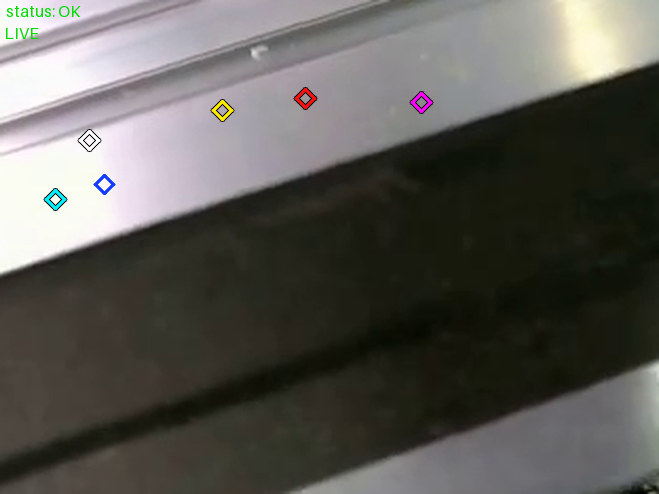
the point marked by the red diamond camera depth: 194 mm
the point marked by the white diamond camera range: 194 mm
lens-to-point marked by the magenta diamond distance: 193 mm
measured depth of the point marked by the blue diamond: 193 mm
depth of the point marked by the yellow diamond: 195 mm
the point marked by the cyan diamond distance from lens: 193 mm
